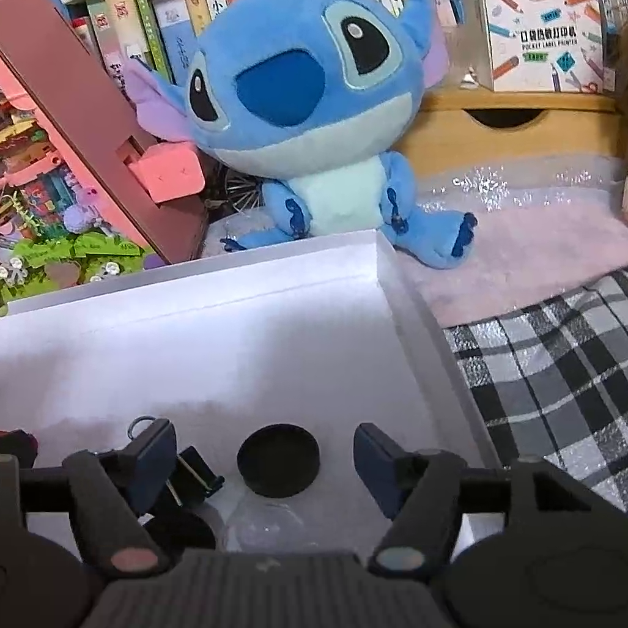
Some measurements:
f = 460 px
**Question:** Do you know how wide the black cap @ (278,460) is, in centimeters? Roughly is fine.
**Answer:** I'd say 3 centimeters.

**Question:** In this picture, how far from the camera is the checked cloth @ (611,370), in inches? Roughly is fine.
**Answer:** Roughly 6 inches.

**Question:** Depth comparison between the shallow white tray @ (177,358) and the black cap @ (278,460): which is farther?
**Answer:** The shallow white tray.

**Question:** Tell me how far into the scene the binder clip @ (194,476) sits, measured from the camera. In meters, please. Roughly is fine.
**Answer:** 0.17 meters, roughly.

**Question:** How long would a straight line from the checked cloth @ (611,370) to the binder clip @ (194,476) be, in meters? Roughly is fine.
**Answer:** 0.19 meters

